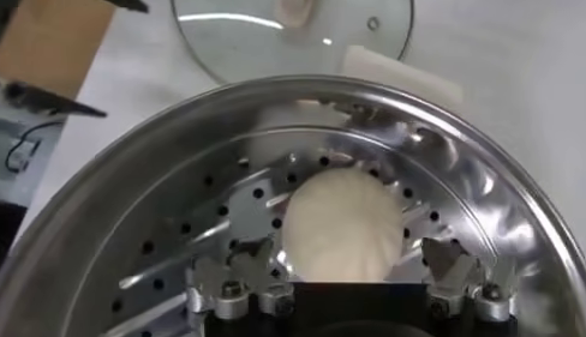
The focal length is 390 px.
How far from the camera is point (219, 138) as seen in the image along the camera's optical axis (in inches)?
9.93

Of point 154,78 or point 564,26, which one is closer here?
point 154,78

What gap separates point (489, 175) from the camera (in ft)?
0.690

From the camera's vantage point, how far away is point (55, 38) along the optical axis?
1153 millimetres

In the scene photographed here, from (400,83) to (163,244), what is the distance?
17.3 cm

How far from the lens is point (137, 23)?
1.443ft

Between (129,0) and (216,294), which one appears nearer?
(216,294)

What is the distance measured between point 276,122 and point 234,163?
0.040m

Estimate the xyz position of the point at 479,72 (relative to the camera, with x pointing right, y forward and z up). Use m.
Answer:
(0.228, 0.455, 0.117)

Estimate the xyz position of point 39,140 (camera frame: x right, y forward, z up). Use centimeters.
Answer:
(-56.3, 92.6, 6.3)

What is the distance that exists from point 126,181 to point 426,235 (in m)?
0.187

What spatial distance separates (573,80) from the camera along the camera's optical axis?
1.516ft

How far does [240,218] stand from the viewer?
0.257 meters

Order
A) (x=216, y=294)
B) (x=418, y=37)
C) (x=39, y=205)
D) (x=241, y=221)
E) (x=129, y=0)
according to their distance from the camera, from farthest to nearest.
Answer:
(x=418, y=37)
(x=39, y=205)
(x=129, y=0)
(x=241, y=221)
(x=216, y=294)

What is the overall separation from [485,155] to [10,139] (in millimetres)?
1038

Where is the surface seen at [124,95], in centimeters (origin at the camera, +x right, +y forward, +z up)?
(-17.4, 42.3, 7.7)

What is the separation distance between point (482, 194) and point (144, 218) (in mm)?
206

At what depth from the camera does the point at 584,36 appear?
0.477 meters

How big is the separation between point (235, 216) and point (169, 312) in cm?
6.7

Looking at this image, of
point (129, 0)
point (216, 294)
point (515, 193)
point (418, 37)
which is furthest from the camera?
point (418, 37)

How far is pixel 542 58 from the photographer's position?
1.529 feet

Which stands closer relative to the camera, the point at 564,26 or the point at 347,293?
the point at 347,293

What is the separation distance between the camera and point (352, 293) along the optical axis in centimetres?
15.6
